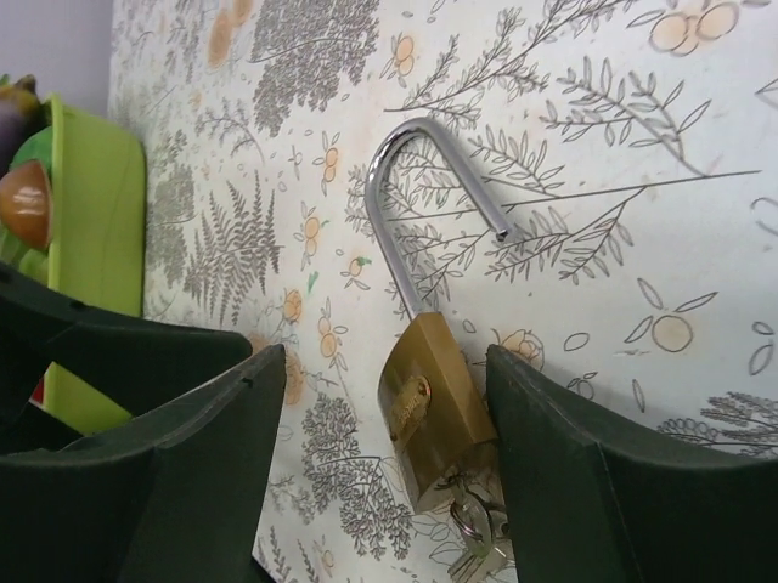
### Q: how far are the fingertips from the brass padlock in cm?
2.3 cm.

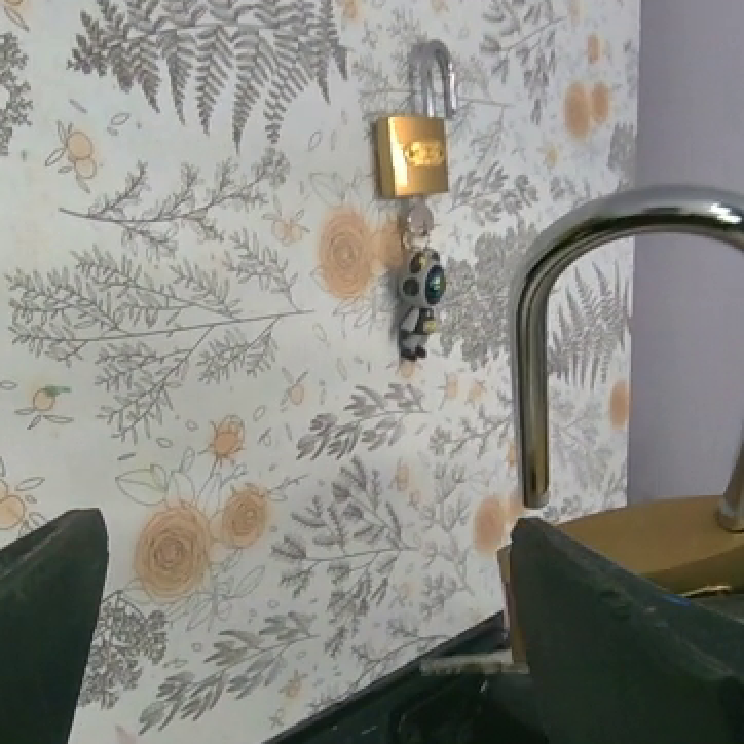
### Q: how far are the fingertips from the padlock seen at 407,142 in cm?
31.8 cm.

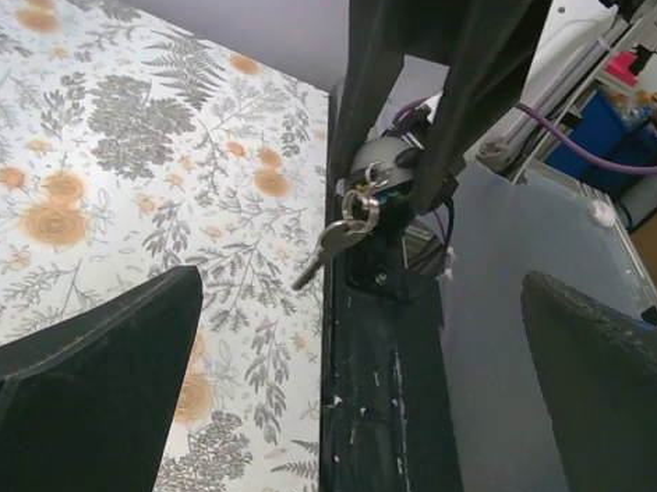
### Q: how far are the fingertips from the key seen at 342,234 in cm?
4.9 cm.

